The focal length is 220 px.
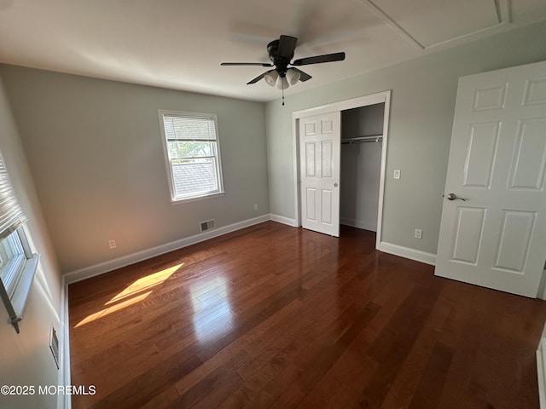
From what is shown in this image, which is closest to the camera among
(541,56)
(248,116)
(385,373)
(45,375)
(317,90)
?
(45,375)

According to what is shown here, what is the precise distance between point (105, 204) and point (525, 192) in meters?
4.60

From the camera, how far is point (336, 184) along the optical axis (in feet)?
11.9

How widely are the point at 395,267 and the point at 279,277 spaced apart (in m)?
1.48

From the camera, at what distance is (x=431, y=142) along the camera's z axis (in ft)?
8.47

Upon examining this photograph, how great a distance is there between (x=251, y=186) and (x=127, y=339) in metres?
3.14

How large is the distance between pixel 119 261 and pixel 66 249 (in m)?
0.58

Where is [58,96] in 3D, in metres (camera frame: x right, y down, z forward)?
(-2.40, -1.21, 2.46)

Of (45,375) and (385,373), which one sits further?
(385,373)

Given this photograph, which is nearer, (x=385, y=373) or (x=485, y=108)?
(x=385, y=373)

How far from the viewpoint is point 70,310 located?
7.26 feet

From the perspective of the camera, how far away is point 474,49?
2.17 meters

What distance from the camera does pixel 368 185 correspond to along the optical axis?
13.1 feet

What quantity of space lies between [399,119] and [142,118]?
11.3 ft

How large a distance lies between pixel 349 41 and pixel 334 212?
94.6 inches

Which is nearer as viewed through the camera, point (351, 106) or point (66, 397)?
point (66, 397)

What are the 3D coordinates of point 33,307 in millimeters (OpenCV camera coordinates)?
(-1439, 618, 1317)

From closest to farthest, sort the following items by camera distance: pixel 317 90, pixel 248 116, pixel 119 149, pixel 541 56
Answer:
pixel 541 56 < pixel 119 149 < pixel 317 90 < pixel 248 116

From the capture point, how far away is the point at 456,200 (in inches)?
93.1

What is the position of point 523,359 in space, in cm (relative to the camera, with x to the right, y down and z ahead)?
(175, 108, 153)

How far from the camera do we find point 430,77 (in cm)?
246

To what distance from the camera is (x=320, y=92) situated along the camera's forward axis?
11.4ft

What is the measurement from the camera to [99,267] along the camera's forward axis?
9.51ft
